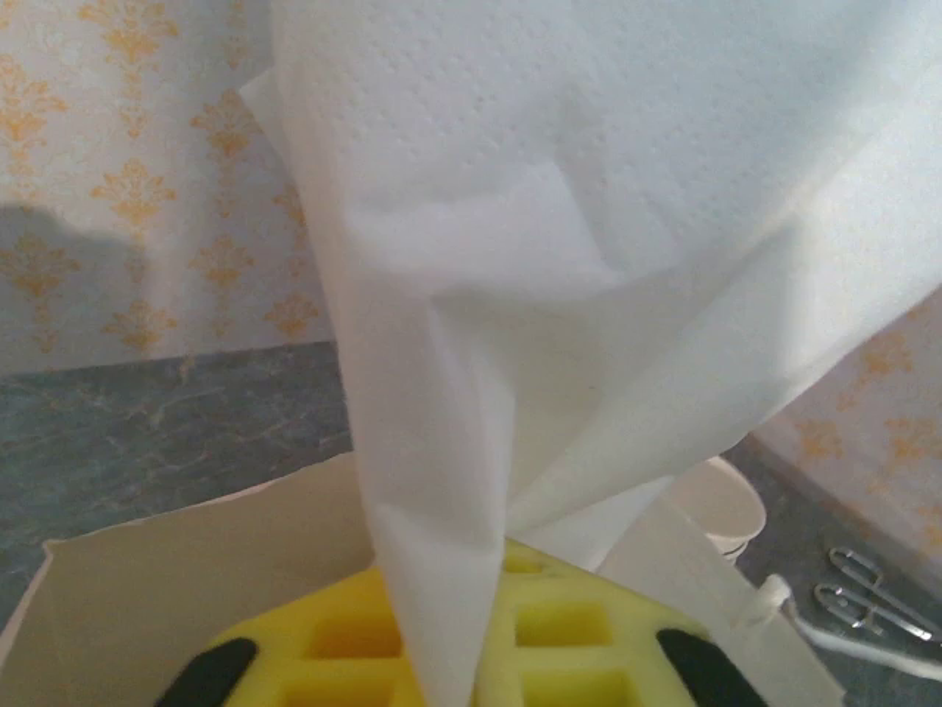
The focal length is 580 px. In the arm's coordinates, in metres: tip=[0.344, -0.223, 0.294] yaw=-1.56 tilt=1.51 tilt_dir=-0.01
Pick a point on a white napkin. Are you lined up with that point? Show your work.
White napkin: at (588, 295)
Spot straight below the gripper: (471, 569)
Gap right in the picture ≈ -0.001 m
Gap up in the picture ≈ -0.004 m
Picture right, in the arm's axes = (cos(yaw), sin(yaw)) = (cos(-1.56), sin(-1.56)) = (0.011, -1.000)
Picture up, in the arm's axes = (-sin(yaw), cos(yaw)) = (1.000, 0.011)
Move = gap right × picture right + gap up × picture up = -0.001 × (0.011, -1.000) + (-0.004) × (1.000, 0.011) = (-0.004, 0.001) m
Target = tip + move = (0.344, -0.223) + (-0.004, 0.001) = (0.340, -0.222) m
Distance to move = √((-0.004)² + 0.001²) = 0.004 m
Lined up (within 0.02 m)? 0.004 < 0.02, so yes
